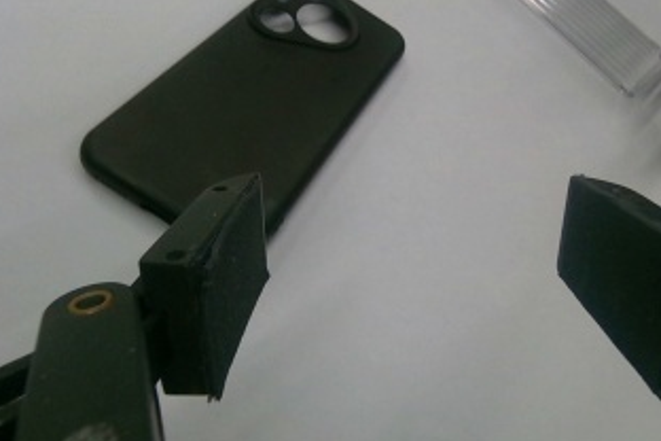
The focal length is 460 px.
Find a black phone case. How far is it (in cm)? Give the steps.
Location: (248, 109)
Endpoints: (182, 57), (323, 158)
Apparent span = sqrt((323 - 182)**2 + (158 - 57)**2) = 173 px
Actual span ~ 7.6 cm
Distance from the camera = focal length * actual span / apparent span = 460 * 7.6 / 173 = 20.2 cm
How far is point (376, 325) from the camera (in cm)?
18.3
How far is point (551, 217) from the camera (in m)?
0.246
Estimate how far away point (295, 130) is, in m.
0.203
